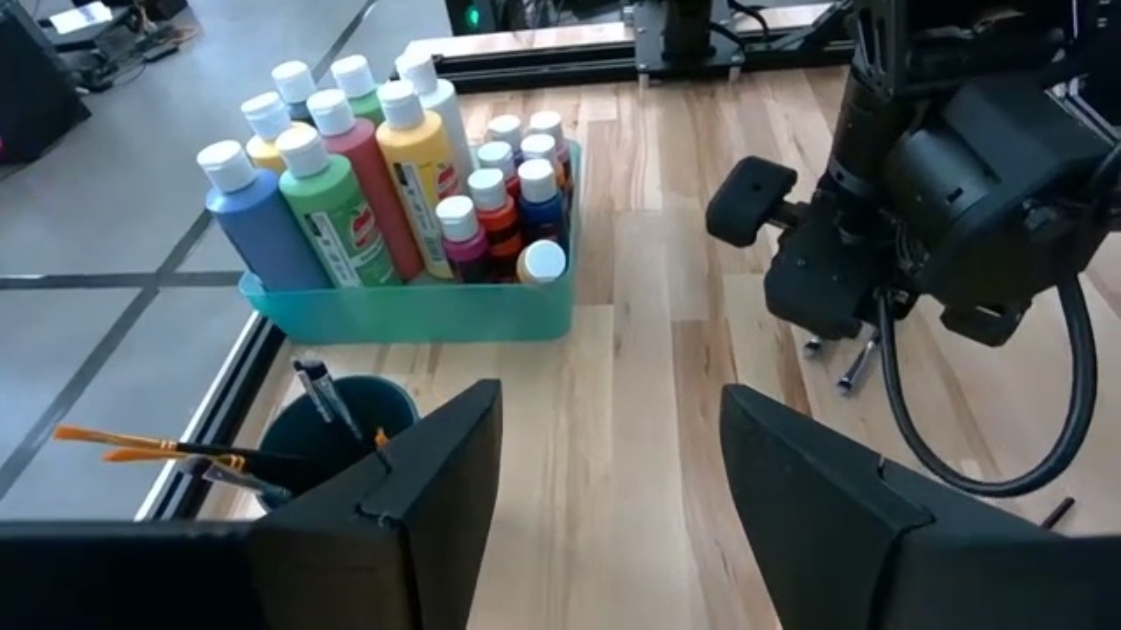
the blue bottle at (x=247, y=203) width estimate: 4.6 centimetres.
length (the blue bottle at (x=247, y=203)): 10.8 centimetres.
